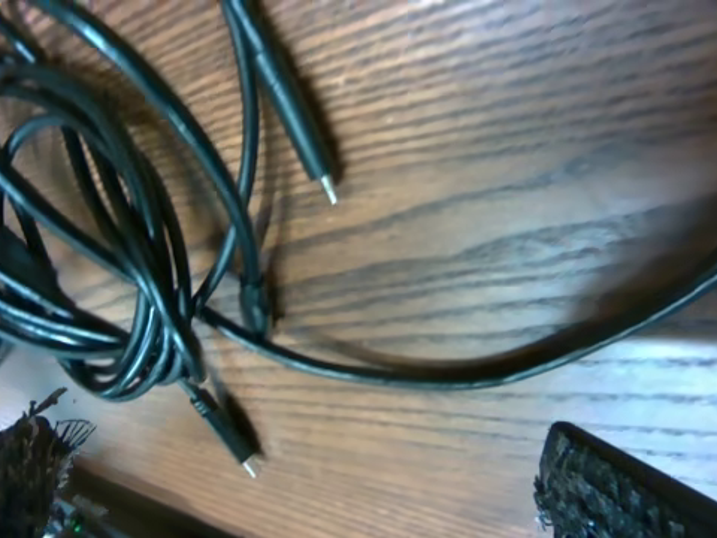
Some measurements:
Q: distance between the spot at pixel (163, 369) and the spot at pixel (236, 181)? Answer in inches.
about 2.7 inches
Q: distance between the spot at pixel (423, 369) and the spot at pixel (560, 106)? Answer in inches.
about 3.1 inches
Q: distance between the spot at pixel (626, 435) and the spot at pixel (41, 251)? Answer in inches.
about 7.7 inches
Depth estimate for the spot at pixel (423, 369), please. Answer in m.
about 0.139 metres
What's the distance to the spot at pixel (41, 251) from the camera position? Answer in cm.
about 17.1 centimetres
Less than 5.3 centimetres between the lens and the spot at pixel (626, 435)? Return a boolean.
false
